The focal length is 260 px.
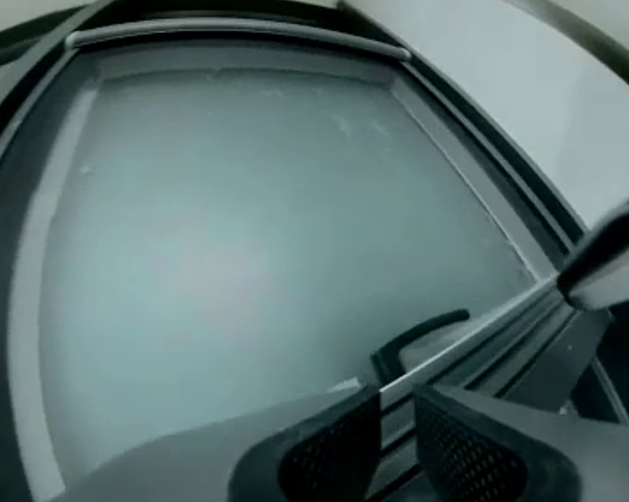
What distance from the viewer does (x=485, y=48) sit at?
17.20 inches

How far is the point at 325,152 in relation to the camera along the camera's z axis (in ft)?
1.449

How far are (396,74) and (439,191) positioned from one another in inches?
16.93

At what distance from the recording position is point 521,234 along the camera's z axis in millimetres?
380

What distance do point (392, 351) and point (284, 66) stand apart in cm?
67.2

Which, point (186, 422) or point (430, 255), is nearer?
point (186, 422)

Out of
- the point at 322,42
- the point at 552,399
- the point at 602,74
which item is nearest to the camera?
the point at 552,399

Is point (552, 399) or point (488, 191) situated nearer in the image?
point (552, 399)

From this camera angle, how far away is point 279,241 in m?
0.327

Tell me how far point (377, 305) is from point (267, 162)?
269mm

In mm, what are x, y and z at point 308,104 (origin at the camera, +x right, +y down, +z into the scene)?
(-26, -309, 526)

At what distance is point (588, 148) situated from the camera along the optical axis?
0.279 m

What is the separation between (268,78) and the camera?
22.26 inches

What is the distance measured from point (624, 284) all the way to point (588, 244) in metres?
0.057

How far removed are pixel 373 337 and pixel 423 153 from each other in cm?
42.7

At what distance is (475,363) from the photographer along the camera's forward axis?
0.192m

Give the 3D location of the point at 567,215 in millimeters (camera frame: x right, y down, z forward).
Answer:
(442, -74, 318)

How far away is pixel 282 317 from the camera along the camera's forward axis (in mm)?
275

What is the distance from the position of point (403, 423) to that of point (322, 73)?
2.490 feet

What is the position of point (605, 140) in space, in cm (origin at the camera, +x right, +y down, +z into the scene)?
(47.4, -21.1, 24.4)

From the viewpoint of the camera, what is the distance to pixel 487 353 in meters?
0.200

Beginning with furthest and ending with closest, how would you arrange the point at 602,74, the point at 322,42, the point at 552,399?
the point at 322,42
the point at 602,74
the point at 552,399

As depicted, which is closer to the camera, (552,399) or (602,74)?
(552,399)
